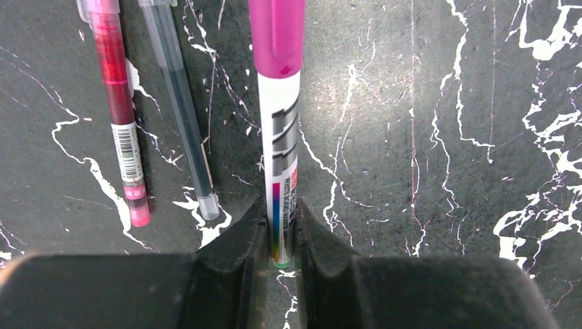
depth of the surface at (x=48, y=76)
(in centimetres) 12.5 cm
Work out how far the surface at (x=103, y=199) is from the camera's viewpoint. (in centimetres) 15.7 cm
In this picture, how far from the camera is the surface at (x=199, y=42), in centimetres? 12.3 cm
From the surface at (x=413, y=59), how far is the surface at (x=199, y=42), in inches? 3.7 in
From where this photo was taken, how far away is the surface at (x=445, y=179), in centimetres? 16.6 cm
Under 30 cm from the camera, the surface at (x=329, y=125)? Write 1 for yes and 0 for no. 1
